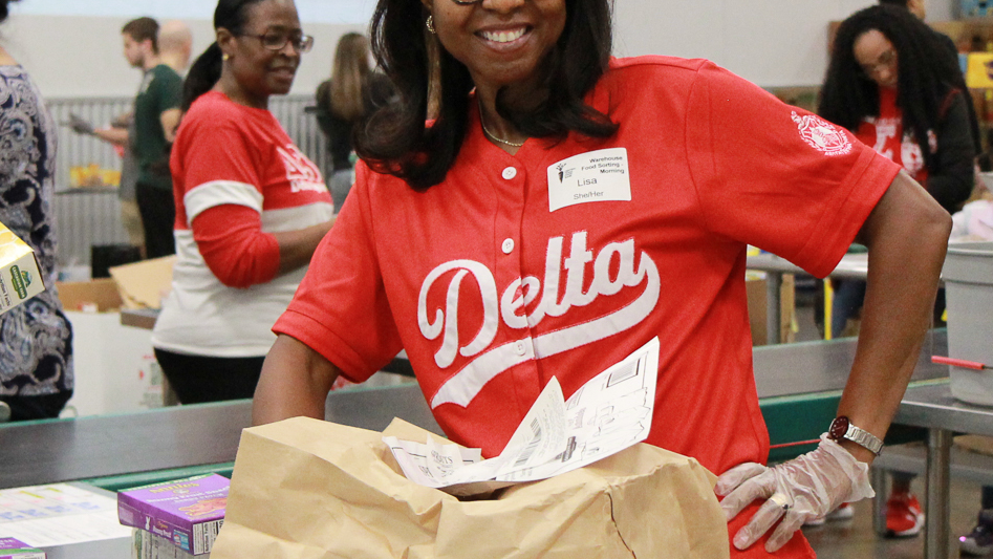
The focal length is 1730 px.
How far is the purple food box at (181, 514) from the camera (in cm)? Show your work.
Edge pixels: (118, 514), (224, 514)
True size ~ 10.4 cm
Apparent size = 224 - 118 = 106 px
Depth = focal length * true size / apparent size = 1730 * 10.4 / 106 = 169.7 cm
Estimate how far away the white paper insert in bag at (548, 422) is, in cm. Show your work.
Edge pixels: (403, 473), (657, 378)
True size ~ 21.1 cm
Apparent size = sqrt((657 - 403)**2 + (473 - 378)**2) = 271 px
Depth = focal length * true size / apparent size = 1730 * 21.1 / 271 = 134.7 cm
